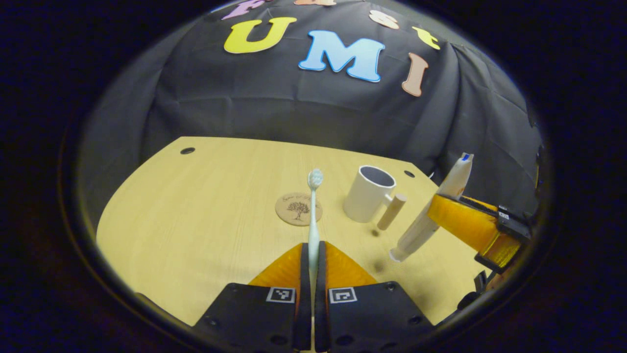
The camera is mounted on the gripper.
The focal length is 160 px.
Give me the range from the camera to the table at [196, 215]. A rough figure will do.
9 inches
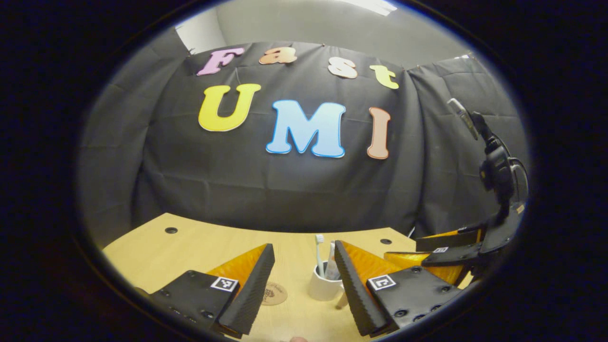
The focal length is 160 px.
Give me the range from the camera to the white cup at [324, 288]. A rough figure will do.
10 inches
